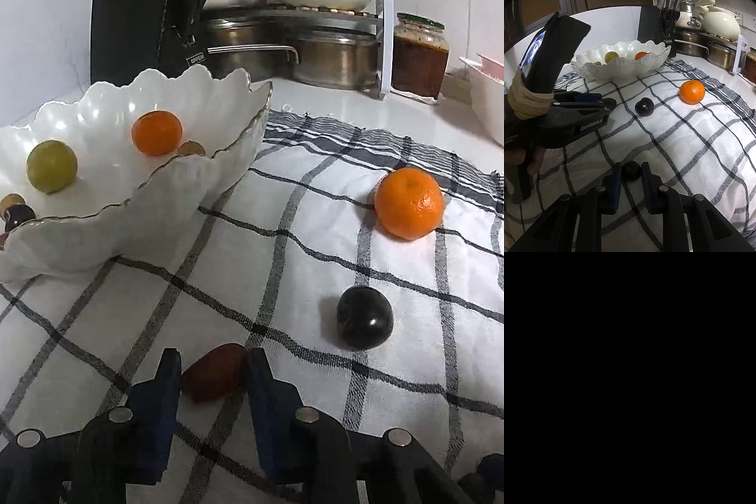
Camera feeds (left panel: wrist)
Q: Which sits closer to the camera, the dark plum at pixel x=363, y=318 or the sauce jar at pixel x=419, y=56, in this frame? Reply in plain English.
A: In the comparison between the dark plum at pixel x=363, y=318 and the sauce jar at pixel x=419, y=56, the closer to the camera is the dark plum.
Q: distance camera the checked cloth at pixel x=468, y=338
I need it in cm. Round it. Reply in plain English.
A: From where the picture was taken, the checked cloth at pixel x=468, y=338 is about 12 cm away.
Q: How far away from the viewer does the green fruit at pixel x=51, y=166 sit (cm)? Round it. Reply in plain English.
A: Relative to the camera, the green fruit at pixel x=51, y=166 sits at a depth of 22 cm.
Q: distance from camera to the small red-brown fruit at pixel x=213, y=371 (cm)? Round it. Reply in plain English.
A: The range from the camera to the small red-brown fruit at pixel x=213, y=371 is 12 cm.
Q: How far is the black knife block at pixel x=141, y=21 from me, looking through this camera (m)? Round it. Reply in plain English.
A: The distance from the camera to the black knife block at pixel x=141, y=21 is 0.24 m.
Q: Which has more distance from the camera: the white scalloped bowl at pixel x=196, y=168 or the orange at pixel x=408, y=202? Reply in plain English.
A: Ranking the orange at pixel x=408, y=202 and the white scalloped bowl at pixel x=196, y=168 by depth, the farther comes out as the orange.
